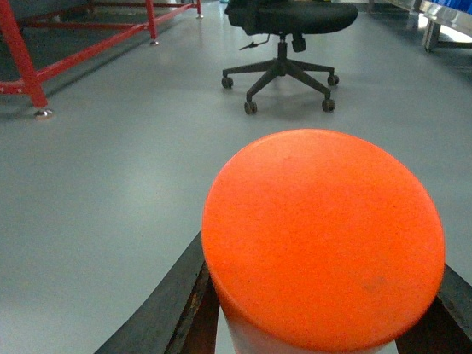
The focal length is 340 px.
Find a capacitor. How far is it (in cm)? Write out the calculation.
Pixel: (324, 235)
Opposite edges: (202, 241), (445, 241)
Size in the image = 445 - 202 = 243 px
Physical size ≈ 4.6 cm
Distance from the camera = focal length · physical size / size in the image = 340 · 4.6 / 243 = 6.4 cm
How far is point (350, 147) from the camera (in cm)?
7.0
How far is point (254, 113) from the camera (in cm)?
156.9
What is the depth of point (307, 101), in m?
1.71
